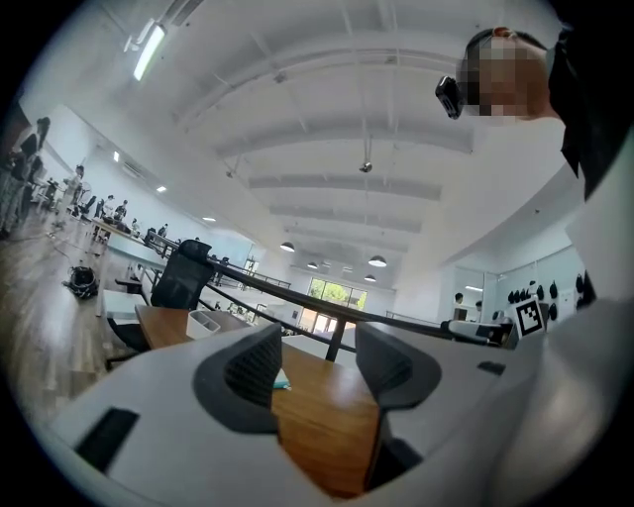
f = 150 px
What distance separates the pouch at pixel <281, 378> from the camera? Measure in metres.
0.38 m

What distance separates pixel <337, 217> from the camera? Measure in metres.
4.81 m

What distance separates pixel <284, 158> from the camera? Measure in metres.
3.18 m

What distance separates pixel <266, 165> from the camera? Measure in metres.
3.52 m

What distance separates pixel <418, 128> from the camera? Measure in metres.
1.67 m

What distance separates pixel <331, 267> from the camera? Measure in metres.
6.27 m

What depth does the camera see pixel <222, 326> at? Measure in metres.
0.66 m

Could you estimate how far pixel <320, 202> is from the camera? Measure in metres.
4.52 m

